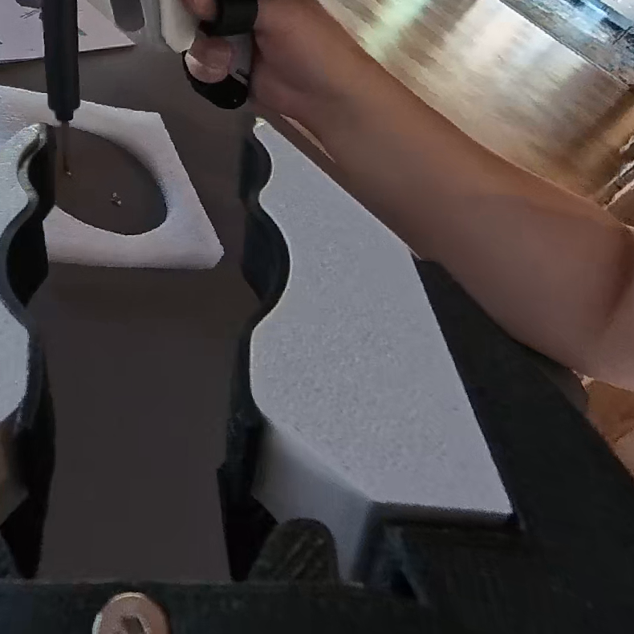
Of pixel (437, 251) and pixel (348, 390), is the latter farther from the camera? Reply YES or NO.
Answer: NO
If you measured from the camera, would pixel (204, 228) or pixel (210, 439) be closer? Use a full sentence.
Answer: Of pixel (204, 228) and pixel (210, 439), the one in front from the camera's view is pixel (210, 439).
Give me the depth of pixel (263, 475). Use a full sentence.
Answer: Pixel (263, 475) appears at a camera distance of 7.8 cm.
Estimate the camera's range to pixel (524, 183). Use a full sentence.
Answer: The camera sees pixel (524, 183) at a depth of 40.9 cm.
What's the straight distance from pixel (263, 475) over to pixel (204, 228)? Use a full sentence.
Answer: The vector from pixel (263, 475) to pixel (204, 228) has a length of 28.8 cm.
Distance of pixel (186, 318) from the lens? Use a full sentence.
Answer: Pixel (186, 318) is at a depth of 31.5 cm.
What's the straight distance from pixel (524, 183) over to pixel (210, 439)? Use a full sentence.
Answer: Taking depth into account, pixel (524, 183) and pixel (210, 439) are 24.3 cm apart.
